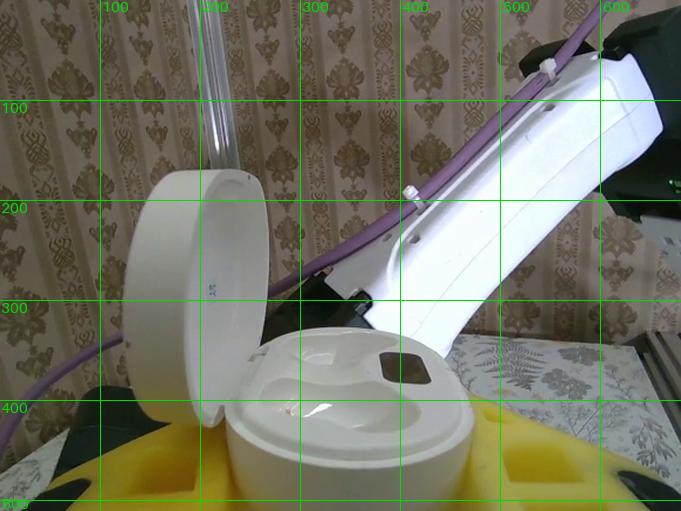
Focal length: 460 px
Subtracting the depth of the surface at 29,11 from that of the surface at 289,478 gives -0.503 m.
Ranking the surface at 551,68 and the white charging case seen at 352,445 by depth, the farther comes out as the surface at 551,68.
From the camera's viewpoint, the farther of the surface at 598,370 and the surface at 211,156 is the surface at 211,156.
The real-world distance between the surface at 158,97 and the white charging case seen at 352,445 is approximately 0.814 m.
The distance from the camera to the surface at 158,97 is 0.756 m.
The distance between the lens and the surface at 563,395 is 0.565 m.
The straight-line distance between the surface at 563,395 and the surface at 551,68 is 0.463 m.
